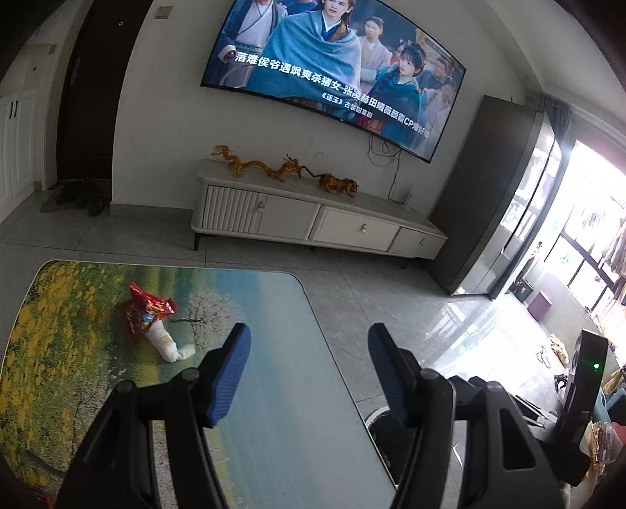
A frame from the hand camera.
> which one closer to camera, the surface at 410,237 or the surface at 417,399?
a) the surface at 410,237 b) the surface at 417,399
b) the surface at 417,399
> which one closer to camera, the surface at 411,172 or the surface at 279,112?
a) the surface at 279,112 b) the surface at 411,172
a) the surface at 279,112
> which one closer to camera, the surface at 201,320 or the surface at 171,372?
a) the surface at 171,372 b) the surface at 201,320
a) the surface at 171,372
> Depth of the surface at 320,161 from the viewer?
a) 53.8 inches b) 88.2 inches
a) 53.8 inches
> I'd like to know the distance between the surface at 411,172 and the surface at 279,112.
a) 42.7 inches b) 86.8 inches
a) 42.7 inches
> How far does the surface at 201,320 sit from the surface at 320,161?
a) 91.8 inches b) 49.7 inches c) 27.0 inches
b) 49.7 inches
